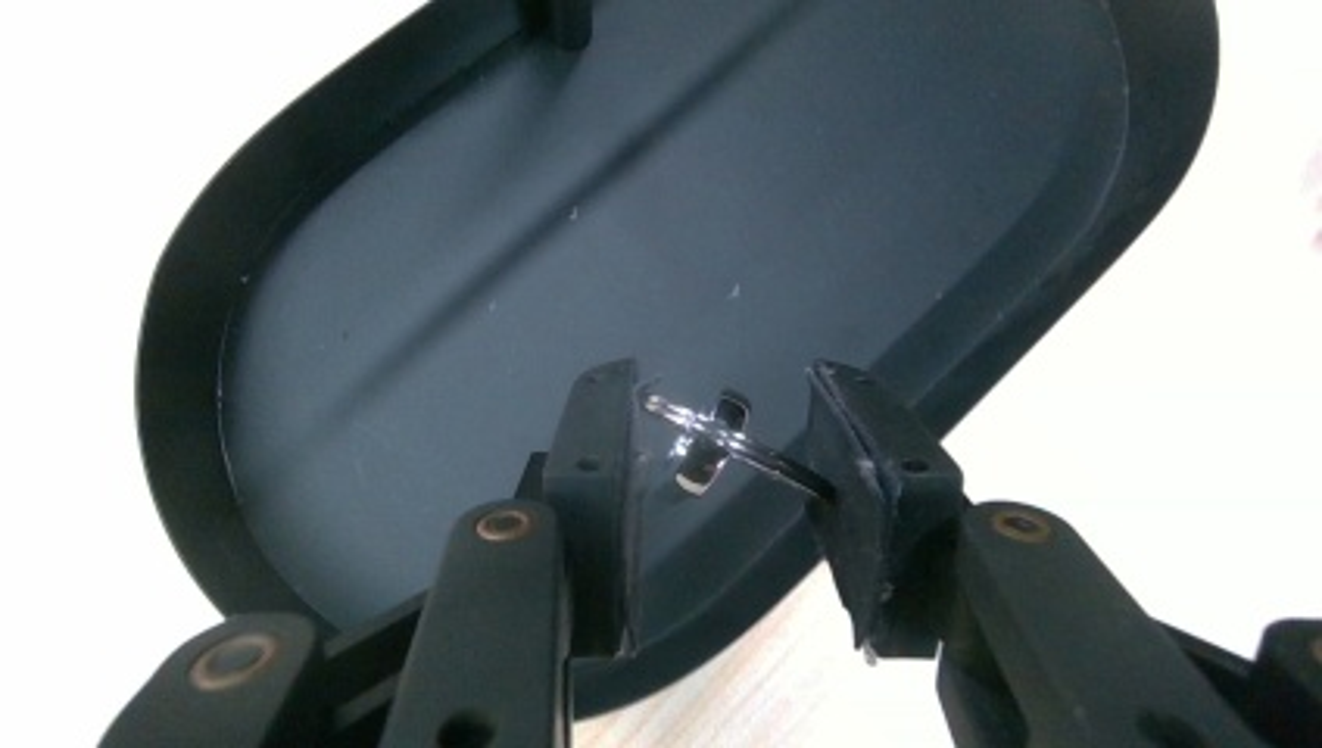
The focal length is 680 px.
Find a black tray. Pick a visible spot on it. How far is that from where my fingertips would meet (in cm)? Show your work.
Where the fingertips would meet: pixel (719, 419), depth: about 11.4 cm
Black tray: pixel (768, 188), depth: about 19.1 cm
Ahead = object depth - fingertip depth = 19.1 - 11.4 = 7.7 cm
Right of the fingertips: about 2.1 cm
Down from the fingertips: about -6.0 cm
Straight-line distance = sqrt(ahead^2 + right^2 + down^2) = sqrt(7.7^2 + 2.1^2 + (-6.0)^2) = 10.0 cm
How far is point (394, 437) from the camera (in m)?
0.17
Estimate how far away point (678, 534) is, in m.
0.18
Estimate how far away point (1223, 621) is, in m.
0.19
